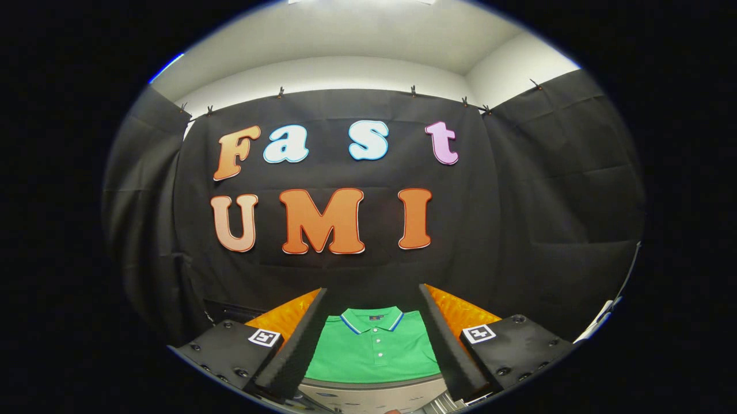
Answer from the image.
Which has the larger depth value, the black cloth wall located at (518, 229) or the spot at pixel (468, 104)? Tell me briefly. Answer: It would be the spot at pixel (468, 104).
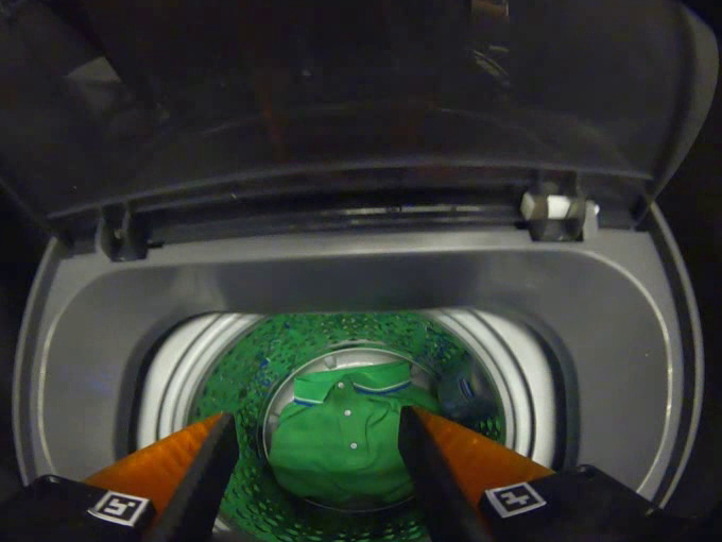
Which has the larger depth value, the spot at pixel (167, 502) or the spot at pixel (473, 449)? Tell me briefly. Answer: It would be the spot at pixel (473, 449).
